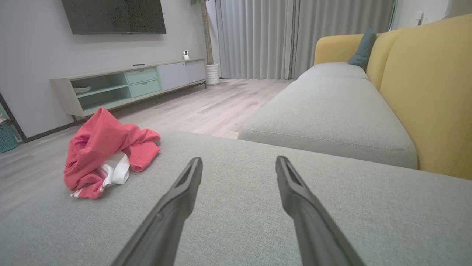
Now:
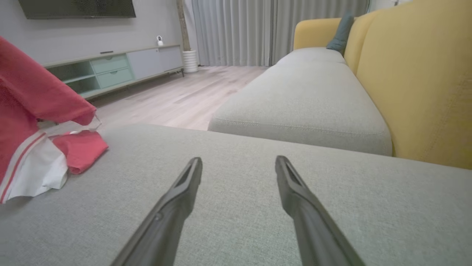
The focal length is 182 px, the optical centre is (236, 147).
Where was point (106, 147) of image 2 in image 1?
[158, 150]
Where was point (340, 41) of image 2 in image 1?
[362, 57]
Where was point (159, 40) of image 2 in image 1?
[185, 54]
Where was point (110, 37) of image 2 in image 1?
[143, 51]
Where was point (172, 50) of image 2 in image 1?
[196, 63]
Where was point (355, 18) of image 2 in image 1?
[378, 35]
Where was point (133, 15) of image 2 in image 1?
[164, 32]
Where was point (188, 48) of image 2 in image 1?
[212, 61]
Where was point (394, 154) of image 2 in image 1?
[419, 168]
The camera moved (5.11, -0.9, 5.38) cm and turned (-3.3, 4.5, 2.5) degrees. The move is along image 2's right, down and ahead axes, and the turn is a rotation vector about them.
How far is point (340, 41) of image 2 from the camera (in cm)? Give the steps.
In image 1: (362, 57)
Lens distortion: small
Without the rotation = (362, 57) rotated by (3.3, -4.5, -2.5) degrees = (341, 43)
Parallax in y = 43 - 41 = 2 px, too small to triangulate
Estimated depth: about 187.3 cm
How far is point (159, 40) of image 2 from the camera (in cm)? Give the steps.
In image 1: (185, 54)
Lens distortion: small
Without the rotation = (185, 54) rotated by (3.3, -4.5, -2.5) degrees = (163, 40)
Parallax in x = 163 - 159 = 4 px, too small to triangulate
Estimated depth: about 285.7 cm
